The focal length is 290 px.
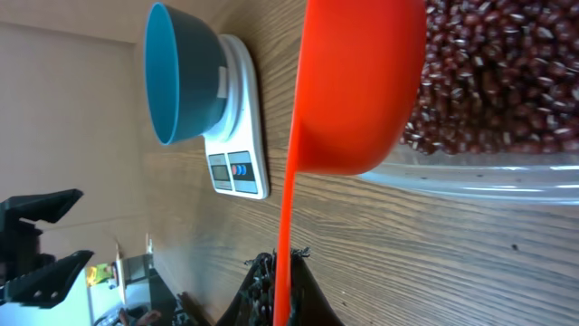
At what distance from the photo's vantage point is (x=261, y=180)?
35.6cm

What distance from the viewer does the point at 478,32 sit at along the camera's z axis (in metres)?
0.148

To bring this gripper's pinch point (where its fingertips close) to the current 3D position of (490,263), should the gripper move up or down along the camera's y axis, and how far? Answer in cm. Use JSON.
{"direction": "down", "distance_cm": 2.6}

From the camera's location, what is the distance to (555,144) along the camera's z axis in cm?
11.6

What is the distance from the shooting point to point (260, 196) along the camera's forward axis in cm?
36.2

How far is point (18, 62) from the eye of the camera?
856 millimetres

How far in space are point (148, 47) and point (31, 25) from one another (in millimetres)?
718

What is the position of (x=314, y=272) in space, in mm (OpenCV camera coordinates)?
(29, 117, 311)

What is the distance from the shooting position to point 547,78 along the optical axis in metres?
0.123

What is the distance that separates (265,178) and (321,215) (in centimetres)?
9.5

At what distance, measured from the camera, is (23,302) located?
1.061 feet

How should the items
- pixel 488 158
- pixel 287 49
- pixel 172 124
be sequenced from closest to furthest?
pixel 488 158 < pixel 287 49 < pixel 172 124

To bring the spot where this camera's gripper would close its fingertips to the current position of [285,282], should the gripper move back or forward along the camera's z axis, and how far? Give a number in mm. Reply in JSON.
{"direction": "back", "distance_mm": 24}

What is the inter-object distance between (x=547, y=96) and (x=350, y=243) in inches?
7.20

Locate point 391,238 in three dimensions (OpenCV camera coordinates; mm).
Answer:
(82, 60, 229)

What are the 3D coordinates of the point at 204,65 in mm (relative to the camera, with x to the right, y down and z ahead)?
(-87, -102, 311)

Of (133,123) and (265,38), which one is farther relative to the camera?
(133,123)

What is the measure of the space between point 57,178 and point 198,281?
0.644 m

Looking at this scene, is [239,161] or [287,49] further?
[239,161]

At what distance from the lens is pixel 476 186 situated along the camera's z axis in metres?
0.109

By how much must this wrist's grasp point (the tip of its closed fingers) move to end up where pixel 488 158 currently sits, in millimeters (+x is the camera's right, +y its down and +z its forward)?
(95, -36, 42)

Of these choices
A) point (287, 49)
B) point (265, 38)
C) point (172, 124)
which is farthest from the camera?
point (172, 124)

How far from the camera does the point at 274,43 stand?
13.02 inches

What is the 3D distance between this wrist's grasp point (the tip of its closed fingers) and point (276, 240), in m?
0.281

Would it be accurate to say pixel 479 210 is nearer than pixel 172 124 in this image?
Yes

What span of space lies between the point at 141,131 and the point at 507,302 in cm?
110.5

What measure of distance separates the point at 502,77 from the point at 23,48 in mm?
1176
